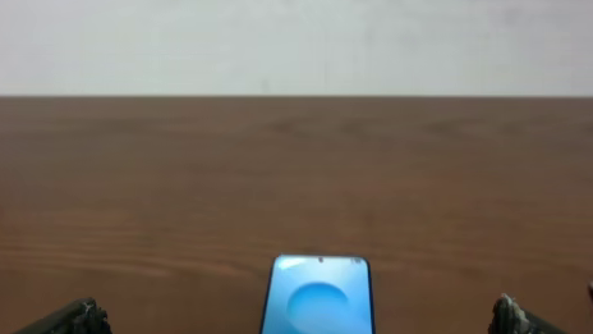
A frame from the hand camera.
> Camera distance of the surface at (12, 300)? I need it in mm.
about 301 mm
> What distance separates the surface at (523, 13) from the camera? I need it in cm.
about 54.5 cm
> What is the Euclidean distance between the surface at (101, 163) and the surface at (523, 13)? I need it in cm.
about 55.7 cm
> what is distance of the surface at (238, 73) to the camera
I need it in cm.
about 59.9 cm
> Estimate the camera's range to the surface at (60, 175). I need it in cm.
about 44.1 cm
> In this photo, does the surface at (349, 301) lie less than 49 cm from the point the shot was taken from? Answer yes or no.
yes
